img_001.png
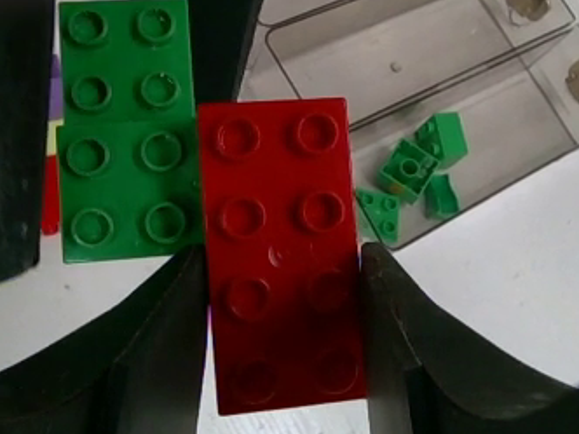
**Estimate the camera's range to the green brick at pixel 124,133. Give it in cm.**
around 15.7 cm

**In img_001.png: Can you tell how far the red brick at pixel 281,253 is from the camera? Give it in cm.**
around 14.1 cm

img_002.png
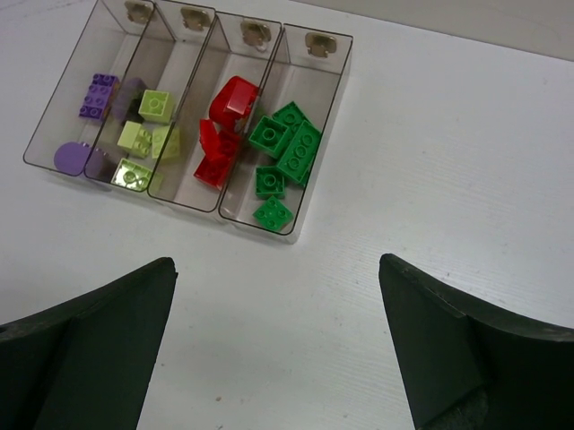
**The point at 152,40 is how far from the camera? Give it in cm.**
around 42.4 cm

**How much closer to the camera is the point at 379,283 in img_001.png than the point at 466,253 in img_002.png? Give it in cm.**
25.2 cm

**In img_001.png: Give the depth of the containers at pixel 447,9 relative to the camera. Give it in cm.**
around 53.9 cm

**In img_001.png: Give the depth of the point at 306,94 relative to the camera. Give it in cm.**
around 48.4 cm

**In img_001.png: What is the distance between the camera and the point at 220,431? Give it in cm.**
around 40.6 cm

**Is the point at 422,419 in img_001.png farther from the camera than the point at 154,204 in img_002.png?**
nope

